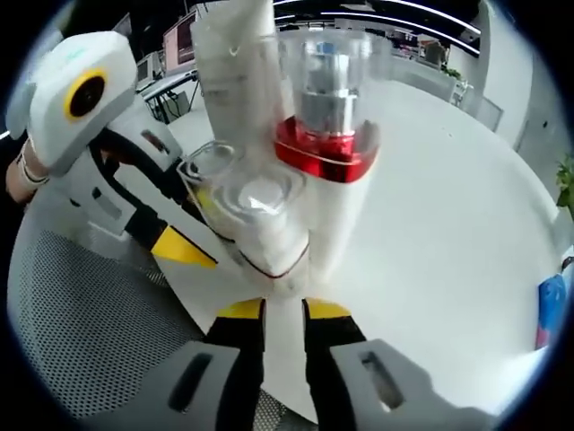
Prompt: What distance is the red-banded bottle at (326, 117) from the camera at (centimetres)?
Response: 6 cm.

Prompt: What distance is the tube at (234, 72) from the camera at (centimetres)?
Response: 6 cm.

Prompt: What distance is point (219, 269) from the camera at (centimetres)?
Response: 17 cm.

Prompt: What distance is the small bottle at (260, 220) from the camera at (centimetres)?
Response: 6 cm.

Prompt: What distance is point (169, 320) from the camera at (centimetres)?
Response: 15 cm.

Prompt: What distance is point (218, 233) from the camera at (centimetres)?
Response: 9 cm.

